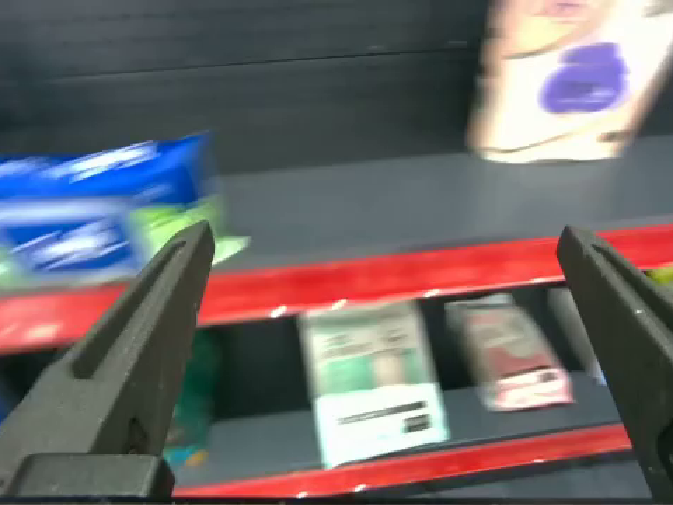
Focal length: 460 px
Comparing the point at 341,42 with the point at 68,215, the object at greater depth is the point at 341,42.
Comparing how far the point at 546,220 and the point at 219,110 are from the camera, the farther is the point at 219,110.
The point at 404,413 has a depth from the camera of sixty-four centimetres.
